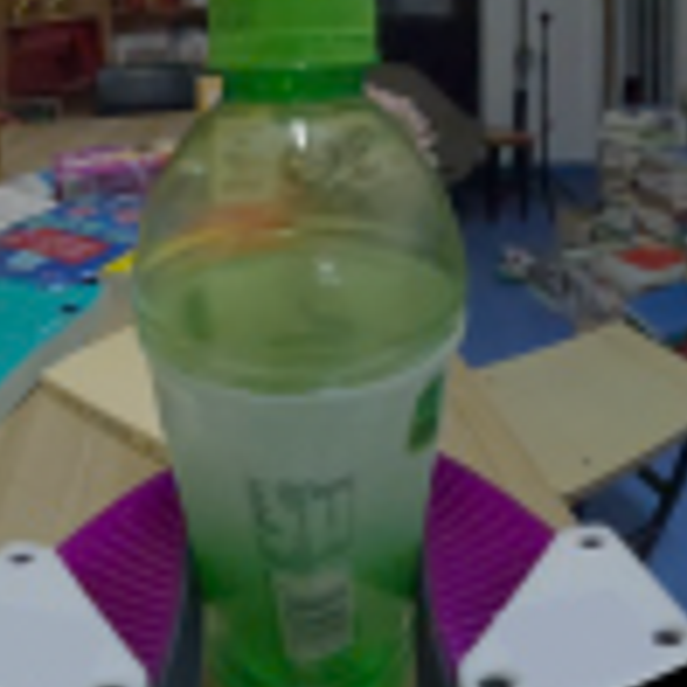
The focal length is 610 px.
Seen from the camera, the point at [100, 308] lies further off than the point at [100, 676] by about 361 mm.
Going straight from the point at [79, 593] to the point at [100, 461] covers 221 mm.
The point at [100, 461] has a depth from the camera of 296 mm.
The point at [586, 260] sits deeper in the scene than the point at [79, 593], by 1680 mm.
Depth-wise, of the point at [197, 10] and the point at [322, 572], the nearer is the point at [322, 572].
